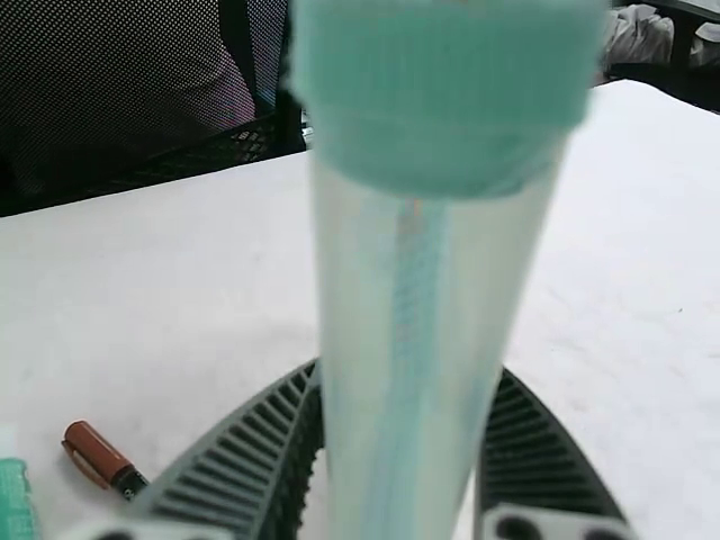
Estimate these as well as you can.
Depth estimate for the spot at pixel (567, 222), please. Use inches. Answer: 15.9
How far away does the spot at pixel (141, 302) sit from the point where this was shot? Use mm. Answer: 321
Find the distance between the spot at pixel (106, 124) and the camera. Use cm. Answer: 61.7
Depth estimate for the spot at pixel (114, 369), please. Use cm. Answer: 27.7
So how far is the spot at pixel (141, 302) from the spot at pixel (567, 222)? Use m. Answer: 0.319
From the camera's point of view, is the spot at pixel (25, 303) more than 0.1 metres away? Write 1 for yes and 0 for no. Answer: 1
